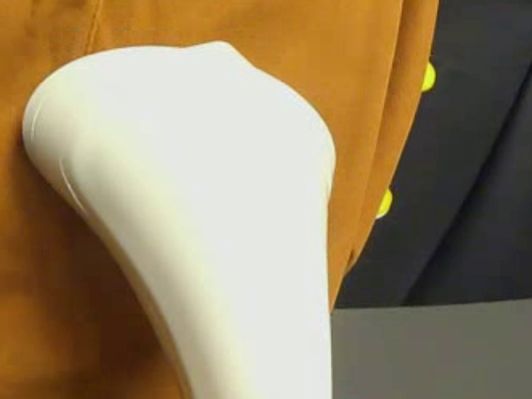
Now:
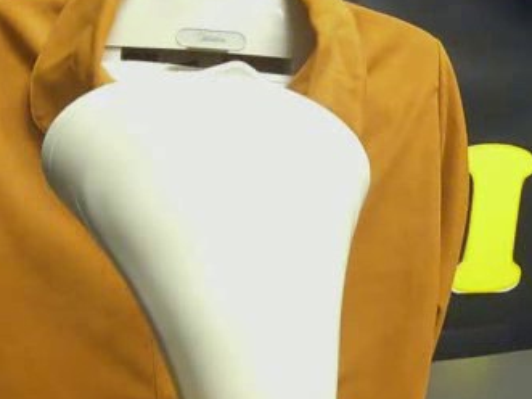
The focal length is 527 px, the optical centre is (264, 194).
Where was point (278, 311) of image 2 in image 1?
moved
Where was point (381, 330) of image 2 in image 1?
hidden
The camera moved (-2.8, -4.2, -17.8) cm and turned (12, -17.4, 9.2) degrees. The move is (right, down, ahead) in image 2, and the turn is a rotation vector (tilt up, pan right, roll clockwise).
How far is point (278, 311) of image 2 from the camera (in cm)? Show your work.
Same point in image 1: it moved, so can't triangulate
Depth ≈ 11.8 cm
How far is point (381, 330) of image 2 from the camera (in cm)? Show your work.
Same point in image 1: hidden, so can't triangulate
Depth ≈ 36.2 cm
